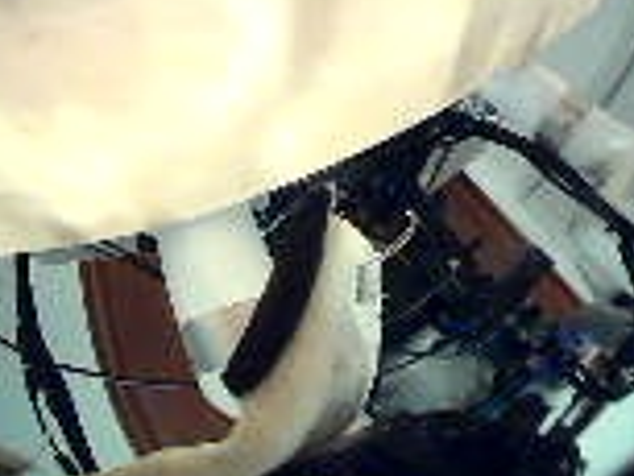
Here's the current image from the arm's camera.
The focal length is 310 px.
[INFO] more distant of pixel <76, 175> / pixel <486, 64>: pixel <486, 64>
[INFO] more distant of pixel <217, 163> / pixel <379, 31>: pixel <217, 163>
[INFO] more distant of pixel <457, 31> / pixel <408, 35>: pixel <457, 31>
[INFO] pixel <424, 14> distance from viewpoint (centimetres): 16.7
